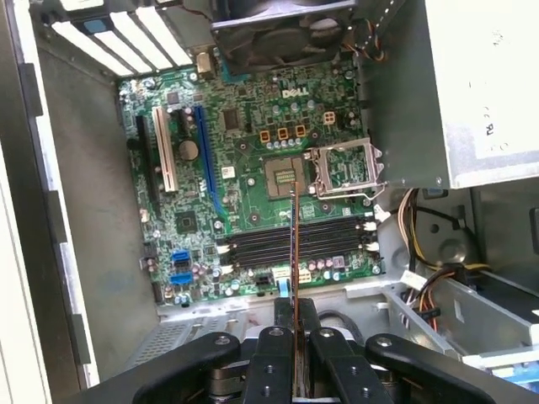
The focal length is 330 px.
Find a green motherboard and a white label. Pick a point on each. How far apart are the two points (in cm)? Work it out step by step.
Green motherboard: at (242, 132), depth ≈ 34.4 cm
White label: at (413, 279), depth ≈ 32.5 cm
Offset in the image plane ≈ 22.5 cm
Depth offset = 34.4 - 32.5 = 1.9 cm
Distance = sqrt(offset in the image plane^2 + depth offset^2) = sqrt(22.5^2 + 1.9^2) = 22.6 cm
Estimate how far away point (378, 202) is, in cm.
35.5
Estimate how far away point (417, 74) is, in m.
0.223
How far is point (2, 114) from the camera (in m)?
0.189
